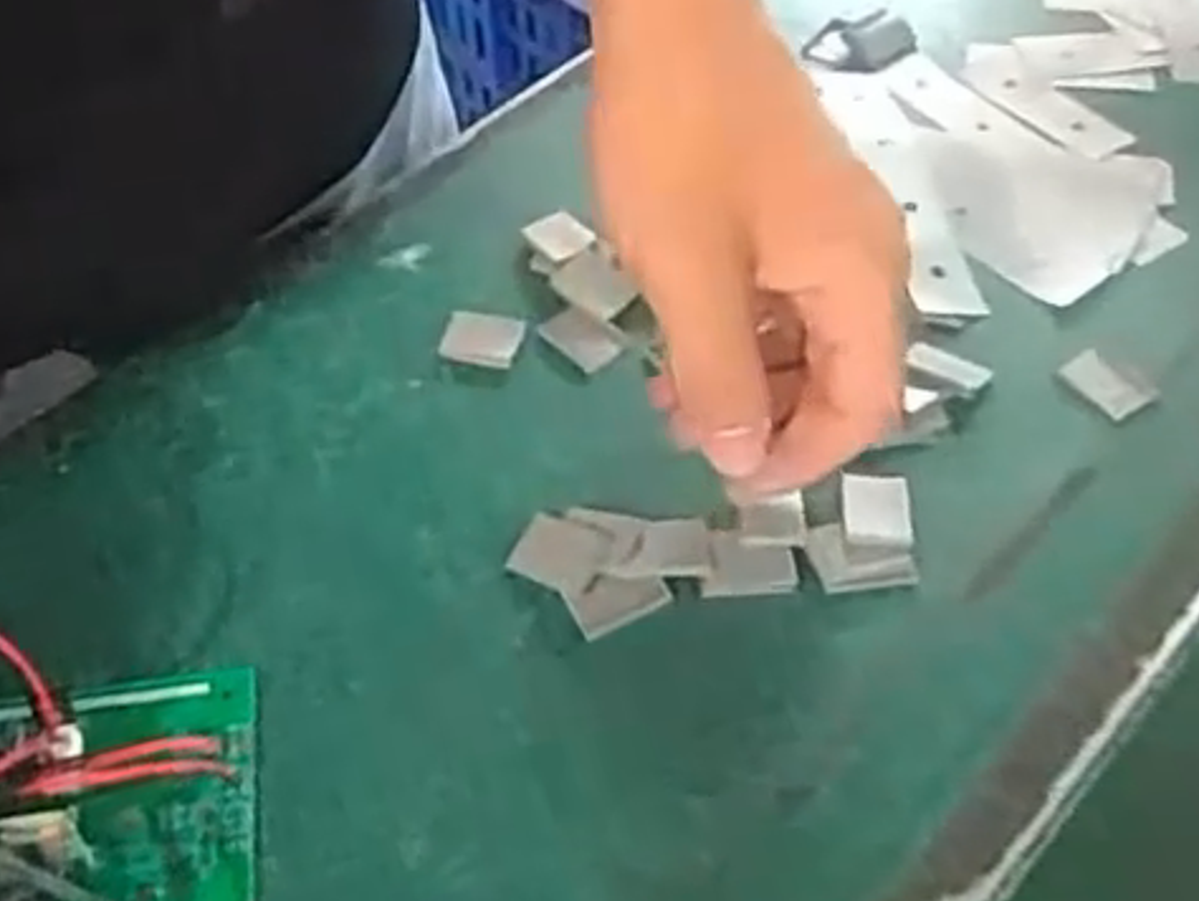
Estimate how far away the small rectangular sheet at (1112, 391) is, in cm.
42.0
